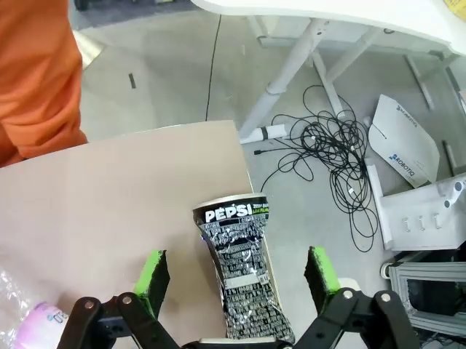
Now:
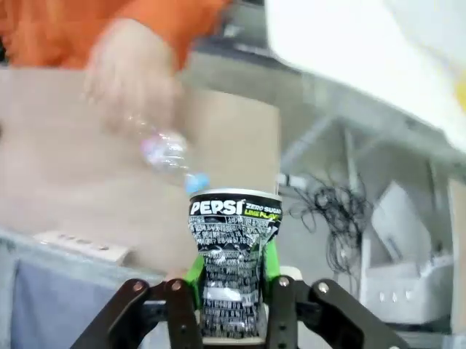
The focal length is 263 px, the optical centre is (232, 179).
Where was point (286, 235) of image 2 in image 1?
[283, 194]
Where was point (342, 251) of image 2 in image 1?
[349, 188]
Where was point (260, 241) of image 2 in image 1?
moved
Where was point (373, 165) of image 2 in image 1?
[351, 79]
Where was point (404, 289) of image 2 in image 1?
[431, 215]
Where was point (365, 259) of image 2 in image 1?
[375, 188]
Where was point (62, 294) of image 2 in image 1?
out of view
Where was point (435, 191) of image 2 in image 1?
[422, 87]
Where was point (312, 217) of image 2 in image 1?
[305, 162]
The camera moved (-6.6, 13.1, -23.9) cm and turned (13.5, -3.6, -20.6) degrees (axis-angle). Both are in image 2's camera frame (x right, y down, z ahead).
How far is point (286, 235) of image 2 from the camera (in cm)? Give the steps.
Match in image 1: (283, 194)
Lens distortion: small
Corrected for the turn = (283, 194) rotated by (-13.5, 3.6, 20.6) degrees = (282, 279)
Parallax in y = 279 − 235 = 44 px
Pixels from centre = 279 − 179 = 100 px
Depth = (focal length × move down − pixels from centre × move ahead) ÷ parallax = (263 × 13.1 − 100 × (-23.9)) ÷ 44 = (3445.3 − (-2390)) ÷ 44 = 5835.3 ÷ 44 = 132.6 cm
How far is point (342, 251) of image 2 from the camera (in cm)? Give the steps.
Match in image 1: (349, 188)
Lens distortion: too large to triangulate
Depth ≈ 137.3 cm
